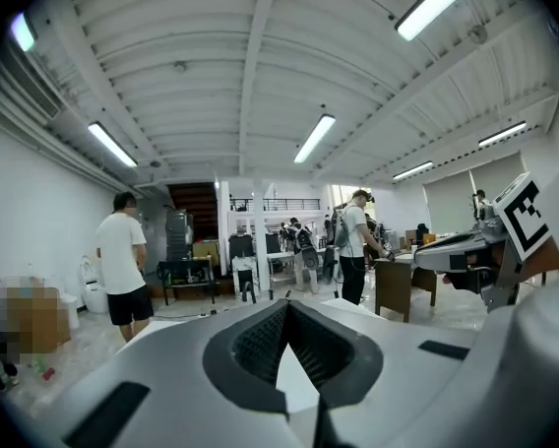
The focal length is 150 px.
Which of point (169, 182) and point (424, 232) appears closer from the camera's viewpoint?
point (169, 182)

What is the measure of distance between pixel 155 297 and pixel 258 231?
265.1 centimetres

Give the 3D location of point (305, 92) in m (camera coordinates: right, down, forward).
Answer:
(0.286, -1.548, 1.400)

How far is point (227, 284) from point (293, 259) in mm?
1482

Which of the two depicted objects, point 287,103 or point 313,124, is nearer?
point 287,103

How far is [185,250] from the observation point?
9.537 feet

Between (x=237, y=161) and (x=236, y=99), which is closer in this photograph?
(x=236, y=99)

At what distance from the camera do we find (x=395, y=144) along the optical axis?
2.291m

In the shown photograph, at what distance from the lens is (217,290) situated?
2.752 meters

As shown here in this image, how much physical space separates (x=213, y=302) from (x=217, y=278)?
2.238ft

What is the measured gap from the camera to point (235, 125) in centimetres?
191.5

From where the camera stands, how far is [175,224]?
2.931m

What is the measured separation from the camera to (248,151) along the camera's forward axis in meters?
2.624

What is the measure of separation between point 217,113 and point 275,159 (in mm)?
1539

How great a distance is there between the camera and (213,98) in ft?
4.571

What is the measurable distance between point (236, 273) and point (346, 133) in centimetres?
308.5

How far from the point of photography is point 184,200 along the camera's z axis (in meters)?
3.492

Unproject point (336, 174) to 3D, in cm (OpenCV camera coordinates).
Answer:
(154.2, -136.3, 382.3)

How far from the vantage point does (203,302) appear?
2.379 meters

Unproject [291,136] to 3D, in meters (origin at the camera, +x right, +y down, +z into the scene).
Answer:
(0.193, -1.460, 2.274)

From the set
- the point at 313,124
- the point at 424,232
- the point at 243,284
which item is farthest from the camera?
the point at 424,232

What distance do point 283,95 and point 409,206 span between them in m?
5.156

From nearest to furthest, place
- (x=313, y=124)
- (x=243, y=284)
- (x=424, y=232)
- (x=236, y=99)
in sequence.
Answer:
(x=236, y=99)
(x=313, y=124)
(x=243, y=284)
(x=424, y=232)
